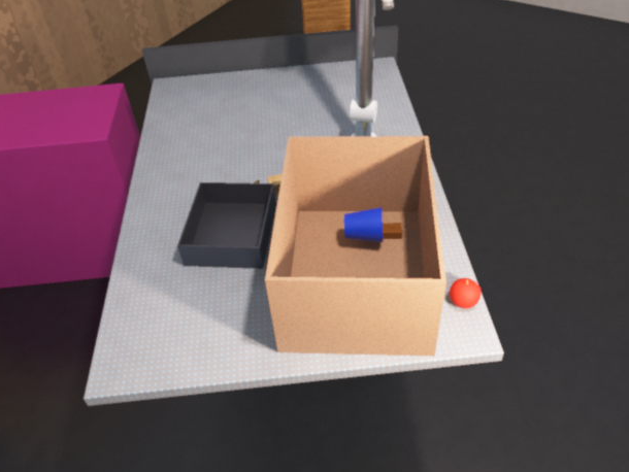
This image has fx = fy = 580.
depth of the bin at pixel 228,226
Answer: 1.39 m
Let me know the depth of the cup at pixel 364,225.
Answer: 1.26 m
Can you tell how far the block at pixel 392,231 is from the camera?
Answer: 1.32 m
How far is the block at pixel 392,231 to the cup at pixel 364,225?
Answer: 0.09 m
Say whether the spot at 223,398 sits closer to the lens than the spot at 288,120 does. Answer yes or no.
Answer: No
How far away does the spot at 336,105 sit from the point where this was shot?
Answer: 1.72 m
